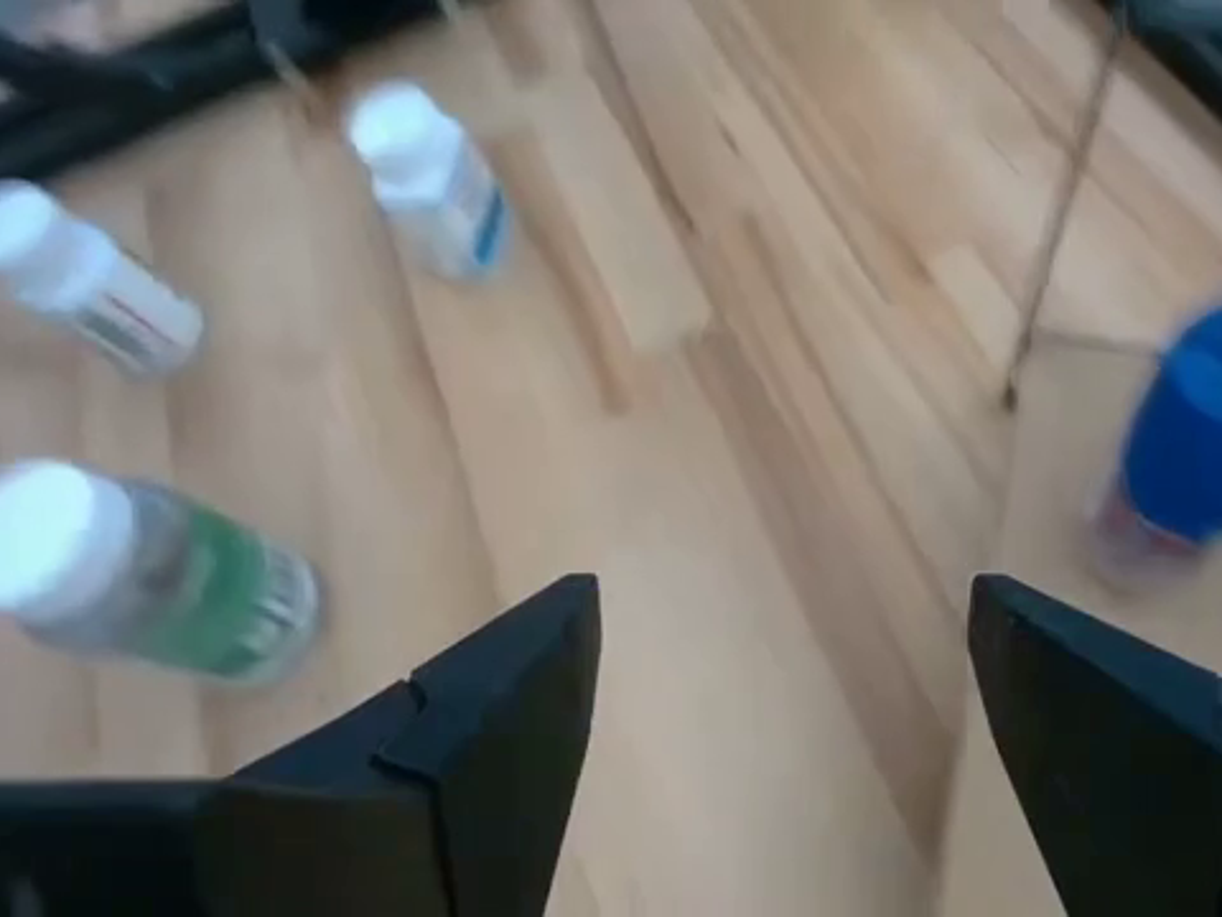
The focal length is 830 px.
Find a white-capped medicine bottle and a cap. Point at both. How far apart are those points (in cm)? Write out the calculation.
White-capped medicine bottle: pixel (126, 574), depth ≈ 26.9 cm
Cap: pixel (42, 536), depth ≈ 25.9 cm
Offset across the image ≈ 2.4 cm
Depth offset = 26.9 - 25.9 = 1.0 cm
Straight-line distance = √(offset across the image² + depth offset²) = √(2.4² + 1.0²) = 2.6 cm
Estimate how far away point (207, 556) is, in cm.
29.8
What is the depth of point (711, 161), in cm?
42.8
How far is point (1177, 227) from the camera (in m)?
0.364
